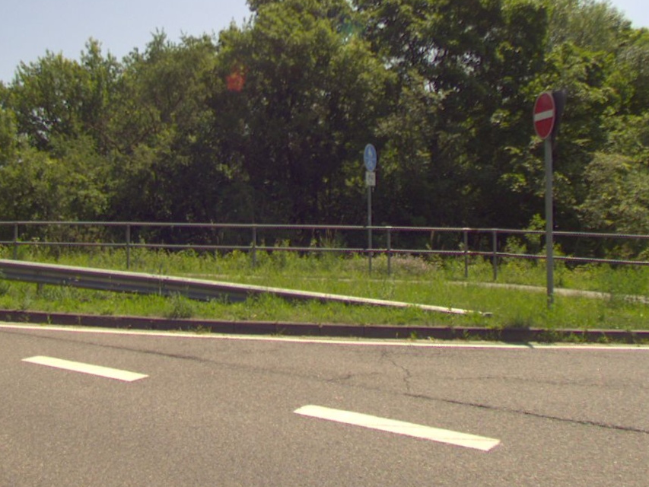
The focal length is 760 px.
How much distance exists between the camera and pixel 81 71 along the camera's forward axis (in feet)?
124

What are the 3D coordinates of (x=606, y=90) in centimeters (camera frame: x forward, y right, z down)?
(2966, 1001, -545)

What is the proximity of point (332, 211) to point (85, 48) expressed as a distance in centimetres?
1621

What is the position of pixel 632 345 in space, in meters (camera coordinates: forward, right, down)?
(9.03, 3.23, 1.04)

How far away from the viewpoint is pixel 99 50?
35.9 meters

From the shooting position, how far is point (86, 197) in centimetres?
2623

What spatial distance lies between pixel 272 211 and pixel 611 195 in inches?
427

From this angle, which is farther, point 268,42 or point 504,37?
point 504,37

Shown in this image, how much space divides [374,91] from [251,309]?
18.3 metres

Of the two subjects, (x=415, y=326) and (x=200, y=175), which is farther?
(x=200, y=175)

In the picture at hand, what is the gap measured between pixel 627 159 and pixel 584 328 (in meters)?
16.1

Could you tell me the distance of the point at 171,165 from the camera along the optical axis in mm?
24482

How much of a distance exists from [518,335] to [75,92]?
29.3 meters

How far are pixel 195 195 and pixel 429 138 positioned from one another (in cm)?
803

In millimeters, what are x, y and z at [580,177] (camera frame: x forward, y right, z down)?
(27225, 8313, -2186)

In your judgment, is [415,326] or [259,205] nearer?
[415,326]

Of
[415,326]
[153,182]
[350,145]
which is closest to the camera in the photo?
[415,326]

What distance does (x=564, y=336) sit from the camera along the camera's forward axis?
9293mm

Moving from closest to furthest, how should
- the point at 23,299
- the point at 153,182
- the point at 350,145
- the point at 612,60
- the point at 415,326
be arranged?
the point at 415,326 → the point at 23,299 → the point at 153,182 → the point at 350,145 → the point at 612,60

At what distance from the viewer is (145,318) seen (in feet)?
30.2

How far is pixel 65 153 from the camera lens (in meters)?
31.3

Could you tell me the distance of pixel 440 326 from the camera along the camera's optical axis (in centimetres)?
920

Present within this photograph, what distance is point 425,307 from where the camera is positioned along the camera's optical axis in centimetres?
992
